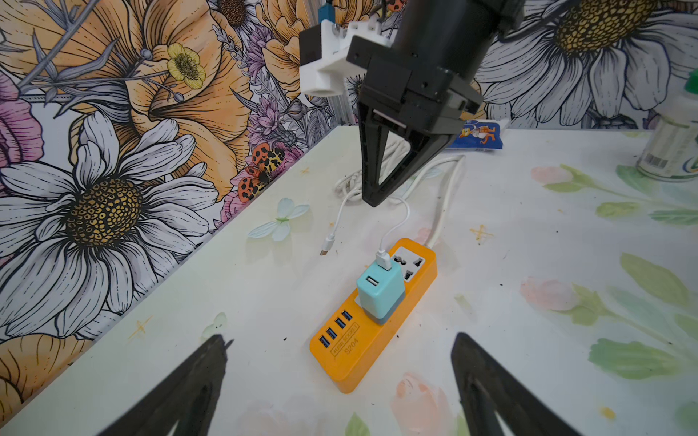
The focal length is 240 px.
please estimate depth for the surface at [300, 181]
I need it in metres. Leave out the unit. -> 0.539
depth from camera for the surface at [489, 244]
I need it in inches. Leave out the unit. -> 11.8
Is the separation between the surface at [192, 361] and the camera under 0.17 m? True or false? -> true
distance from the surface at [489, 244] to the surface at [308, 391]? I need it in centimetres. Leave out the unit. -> 25.7
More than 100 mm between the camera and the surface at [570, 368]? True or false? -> true
